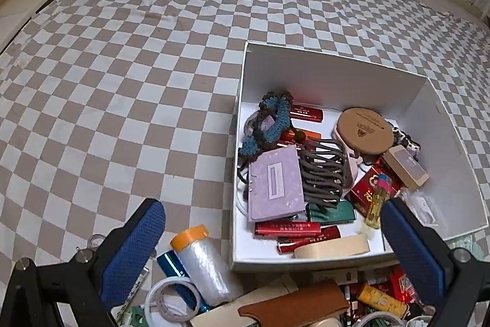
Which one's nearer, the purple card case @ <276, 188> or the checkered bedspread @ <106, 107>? The purple card case.
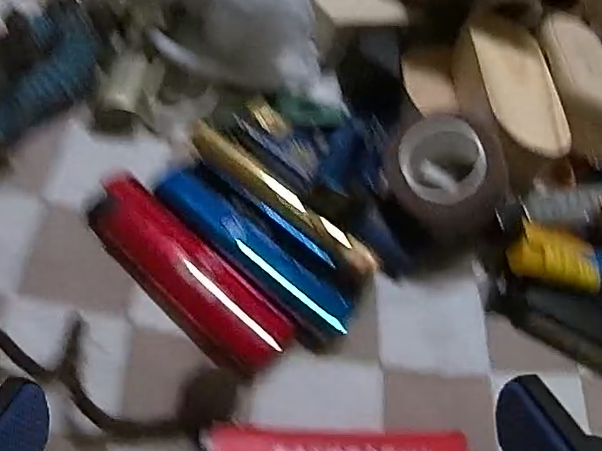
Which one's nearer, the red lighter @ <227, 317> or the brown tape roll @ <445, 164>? The red lighter.
